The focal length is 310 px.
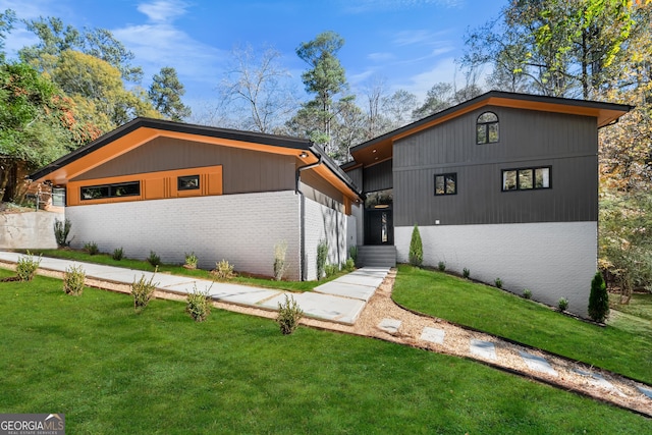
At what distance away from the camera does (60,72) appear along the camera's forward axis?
23.2 meters

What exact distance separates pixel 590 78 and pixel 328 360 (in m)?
21.0

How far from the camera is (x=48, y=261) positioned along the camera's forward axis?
29.3 ft

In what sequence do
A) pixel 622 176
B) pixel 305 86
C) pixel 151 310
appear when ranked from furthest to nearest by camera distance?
pixel 305 86 → pixel 622 176 → pixel 151 310

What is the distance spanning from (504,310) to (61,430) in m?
9.30

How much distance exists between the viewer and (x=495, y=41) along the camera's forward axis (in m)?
20.0

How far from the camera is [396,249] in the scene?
1442 centimetres

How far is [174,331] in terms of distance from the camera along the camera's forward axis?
4.49m

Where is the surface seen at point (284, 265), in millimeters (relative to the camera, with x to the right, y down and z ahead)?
(-1136, 1318, 8469)

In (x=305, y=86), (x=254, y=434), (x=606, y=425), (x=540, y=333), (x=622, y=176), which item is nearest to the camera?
(x=254, y=434)

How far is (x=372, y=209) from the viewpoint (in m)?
18.1

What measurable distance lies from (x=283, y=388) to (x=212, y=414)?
2.42 feet

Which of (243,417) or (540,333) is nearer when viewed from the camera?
(243,417)

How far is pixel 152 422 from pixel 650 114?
21.6 meters

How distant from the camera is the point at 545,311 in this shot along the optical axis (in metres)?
9.86

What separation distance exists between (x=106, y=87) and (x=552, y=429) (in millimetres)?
31458

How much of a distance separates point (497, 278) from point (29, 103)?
66.6ft

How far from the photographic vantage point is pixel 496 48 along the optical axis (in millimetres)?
20141

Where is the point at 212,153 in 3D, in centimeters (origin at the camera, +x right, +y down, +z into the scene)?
(-347, -196, 939)

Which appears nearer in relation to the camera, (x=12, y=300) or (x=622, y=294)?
(x=12, y=300)

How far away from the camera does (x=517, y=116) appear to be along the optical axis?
12.9m

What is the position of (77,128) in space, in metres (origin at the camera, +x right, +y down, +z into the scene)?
(-12.21, -4.36, 15.14)

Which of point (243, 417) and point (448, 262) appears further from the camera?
point (448, 262)
